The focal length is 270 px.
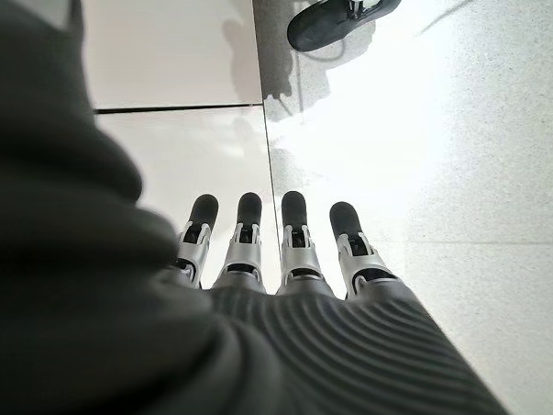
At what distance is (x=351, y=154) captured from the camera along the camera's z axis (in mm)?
514

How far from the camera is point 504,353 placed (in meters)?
0.600

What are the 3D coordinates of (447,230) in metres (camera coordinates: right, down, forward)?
(0.313, 0.043, 0.541)

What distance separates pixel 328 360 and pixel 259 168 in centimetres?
41.5

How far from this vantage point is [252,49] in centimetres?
44.0

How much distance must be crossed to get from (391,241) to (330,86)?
31.1 centimetres

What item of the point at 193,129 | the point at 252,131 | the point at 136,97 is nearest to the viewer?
the point at 136,97

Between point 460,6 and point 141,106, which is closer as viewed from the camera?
point 141,106

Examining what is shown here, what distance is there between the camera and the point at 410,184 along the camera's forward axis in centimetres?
52.0

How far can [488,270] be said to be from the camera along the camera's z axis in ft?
1.822

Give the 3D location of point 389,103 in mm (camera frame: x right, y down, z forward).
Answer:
(188, -175, 483)

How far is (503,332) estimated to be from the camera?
1.926ft

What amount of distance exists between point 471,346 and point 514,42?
55.9 centimetres

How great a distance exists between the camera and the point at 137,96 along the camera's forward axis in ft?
0.608

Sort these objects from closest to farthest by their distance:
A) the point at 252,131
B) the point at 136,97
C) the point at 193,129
the point at 136,97
the point at 193,129
the point at 252,131

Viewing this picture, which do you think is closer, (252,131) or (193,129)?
(193,129)

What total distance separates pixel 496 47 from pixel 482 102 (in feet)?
0.263

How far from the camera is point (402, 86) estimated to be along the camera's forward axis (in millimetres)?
473

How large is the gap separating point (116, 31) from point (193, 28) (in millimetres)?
119

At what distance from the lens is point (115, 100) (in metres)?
0.165

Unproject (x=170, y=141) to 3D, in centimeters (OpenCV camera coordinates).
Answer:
(-8.9, -5.5, 22.2)

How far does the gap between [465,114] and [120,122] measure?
518mm

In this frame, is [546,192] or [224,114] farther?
[546,192]
